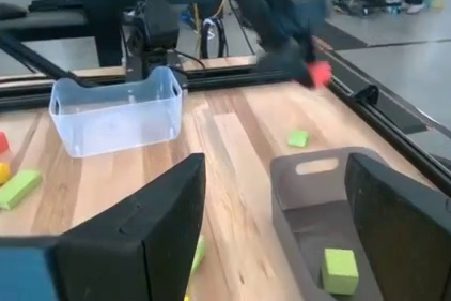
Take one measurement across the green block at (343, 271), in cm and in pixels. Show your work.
Actual size ≈ 3.4 cm
Edges: (322, 271), (357, 271)
Apparent size = 357 − 322 = 35 px
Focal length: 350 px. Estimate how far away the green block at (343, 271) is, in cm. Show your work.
Depth = focal length × actual size / apparent size = 350 × 3.4 / 35 = 34.0 cm
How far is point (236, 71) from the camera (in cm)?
79.2
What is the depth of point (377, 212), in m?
0.084
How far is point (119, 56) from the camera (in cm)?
106.8
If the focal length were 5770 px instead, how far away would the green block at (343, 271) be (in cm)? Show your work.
Depth = focal length × actual size / apparent size = 5770 × 3.4 / 35 = 560.5 cm
